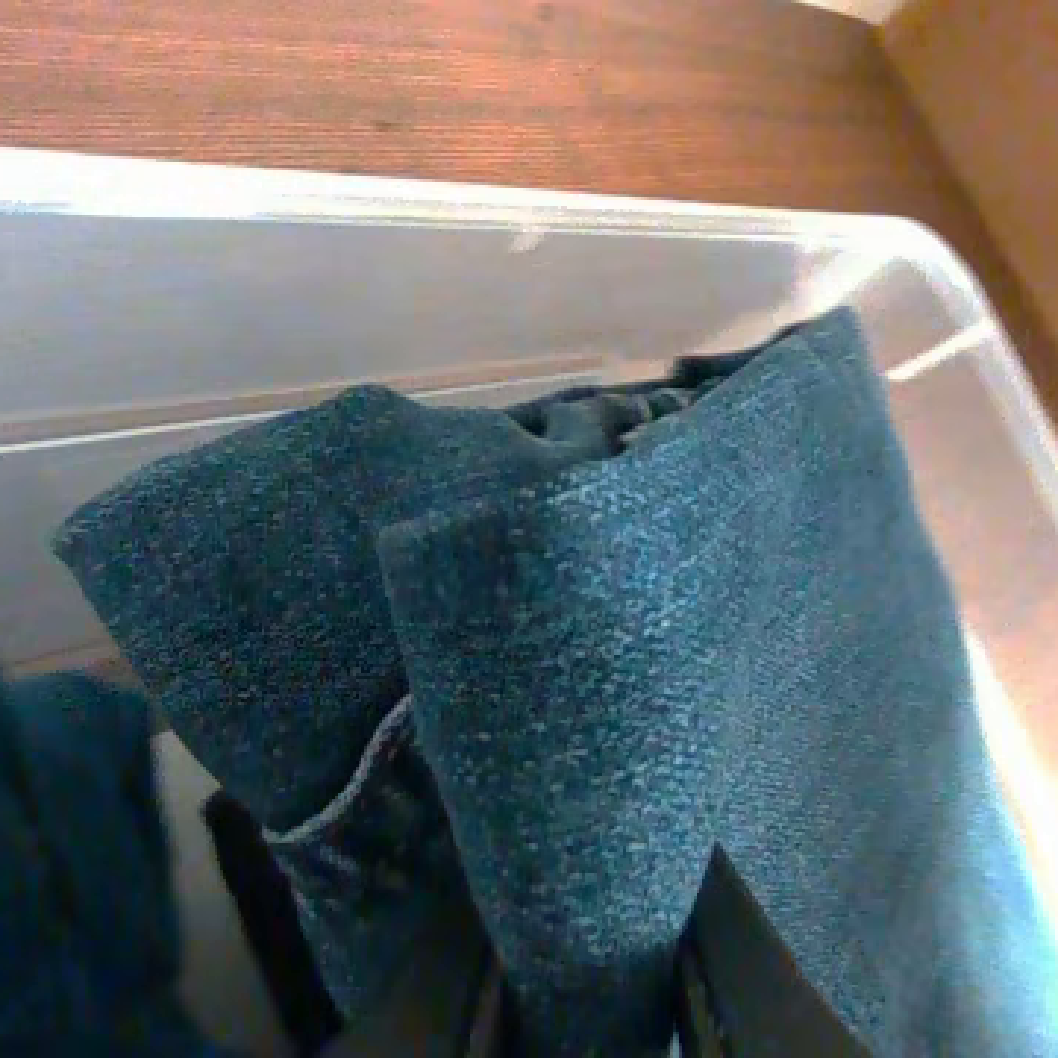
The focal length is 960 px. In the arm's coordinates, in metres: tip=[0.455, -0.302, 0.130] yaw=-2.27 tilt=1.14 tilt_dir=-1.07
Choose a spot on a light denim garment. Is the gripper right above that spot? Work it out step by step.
Light denim garment: at (580, 677)
Going straight down, the gripper lands at: (161, 988)
Offset right in the picture ~ -0.021 m (as if seen from straight overhead; perspective puts the point's pixel right of the landing spot)
Offset up in the picture ~ 0.007 m
Picture right, in the arm's axes = (cos(yaw), sin(yaw)) = (cos(-2.27), sin(-2.27)) = (-0.644, -0.765)
Picture up, in the arm's axes = (-sin(yaw), cos(yaw)) = (0.765, -0.644)
Move = offset right * picture right + offset up * picture up = -0.021 * (-0.644, -0.765) + 0.007 * (0.765, -0.644) = (0.019, 0.012) m
New position = tip + move = (0.455, -0.302) + (0.019, 0.012) = (0.474, -0.290) m
Length of the move = sqrt(0.019**2 + 0.012**2) = 0.022 m
Lined up (within 0.02 m)? 0.022 >= 0.02, so no
